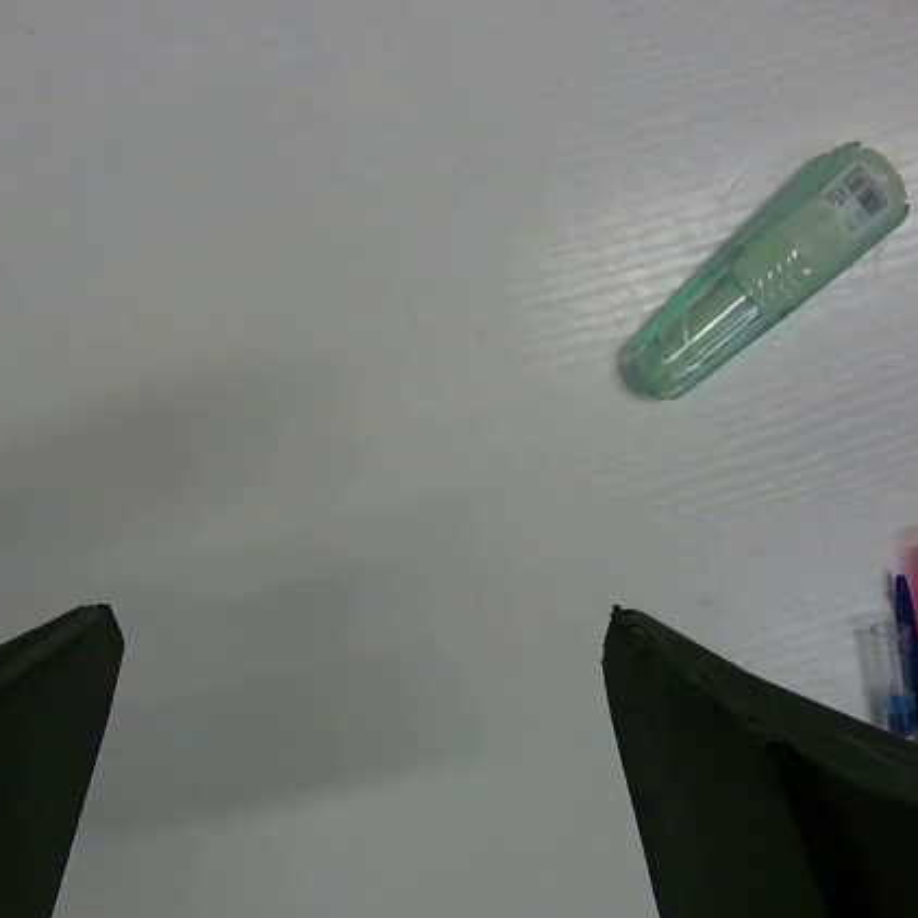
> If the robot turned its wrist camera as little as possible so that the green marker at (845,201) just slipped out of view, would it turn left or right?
Left
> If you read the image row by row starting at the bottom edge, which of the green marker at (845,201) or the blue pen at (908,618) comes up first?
The blue pen
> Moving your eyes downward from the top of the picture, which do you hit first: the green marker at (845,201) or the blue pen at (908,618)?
The green marker
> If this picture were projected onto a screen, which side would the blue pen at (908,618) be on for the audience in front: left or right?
Right
